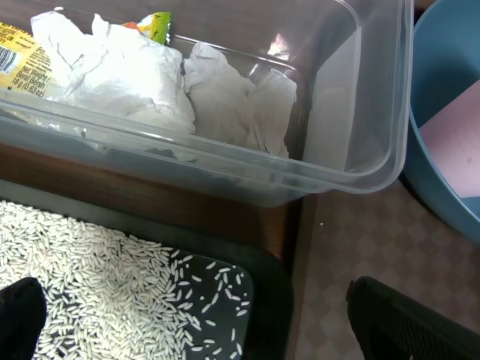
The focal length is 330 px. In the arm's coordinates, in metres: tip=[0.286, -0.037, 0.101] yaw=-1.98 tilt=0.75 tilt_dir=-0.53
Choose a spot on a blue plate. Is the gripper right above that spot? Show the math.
Blue plate: at (463, 38)
Going straight down, the gripper lands at: (174, 285)
Gap right in the picture: about 0.222 m
Gap up in the picture: about 0.185 m
Picture right, in the arm's axes = (cos(yaw), sin(yaw)) = (cos(-1.98), sin(-1.98)) = (-0.398, -0.917)
Picture up, in the arm's axes = (-sin(yaw), cos(yaw)) = (0.917, -0.398)
Move = gap right * picture right + gap up * picture up = 0.222 * (-0.398, -0.917) + 0.185 * (0.917, -0.398) = (0.081, -0.277) m
Target = tip + move = (0.286, -0.037) + (0.081, -0.277) = (0.367, -0.314) m
Length of the move = sqrt(0.081^2 + (-0.277)^2) = 0.289 m
Lined up (within 0.02 m)? 0.289 >= 0.02, so no
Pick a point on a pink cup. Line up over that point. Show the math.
Pink cup: at (467, 133)
Going straight down, the gripper lands at: (174, 285)
Gap right in the picture: about 0.155 m
Gap up in the picture: about 0.082 m
Picture right, in the arm's axes = (cos(yaw), sin(yaw)) = (cos(-1.98), sin(-1.98)) = (-0.398, -0.917)
Picture up, in the arm's axes = (-sin(yaw), cos(yaw)) = (0.917, -0.398)
Move = gap right * picture right + gap up * picture up = 0.155 * (-0.398, -0.917) + 0.082 * (0.917, -0.398) = (0.014, -0.175) m
Target = tip + move = (0.286, -0.037) + (0.014, -0.175) = (0.300, -0.212) m
Length of the move = sqrt(0.014^2 + (-0.175)^2) = 0.176 m
Lined up already (within 0.02 m)? 0.176 >= 0.02, so no
